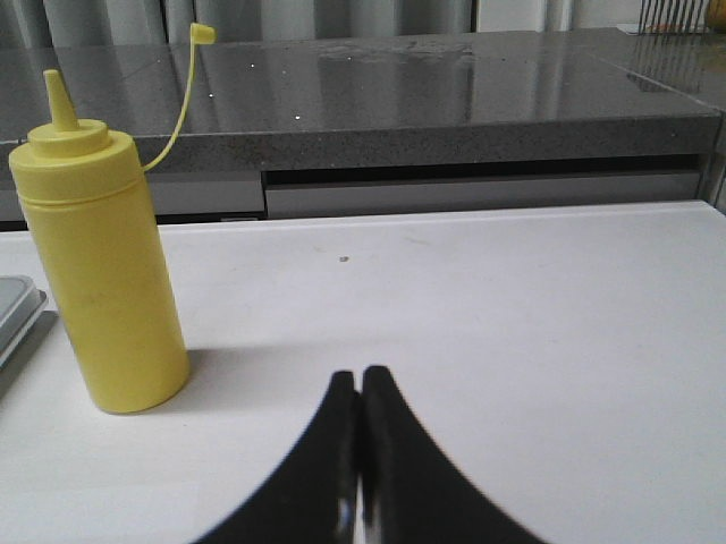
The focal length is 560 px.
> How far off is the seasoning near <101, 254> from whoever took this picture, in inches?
11.6
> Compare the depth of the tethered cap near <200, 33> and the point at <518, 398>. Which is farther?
point at <518, 398>
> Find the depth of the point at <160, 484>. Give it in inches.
11.9
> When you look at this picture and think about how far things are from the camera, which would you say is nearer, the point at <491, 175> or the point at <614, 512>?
point at <614, 512>
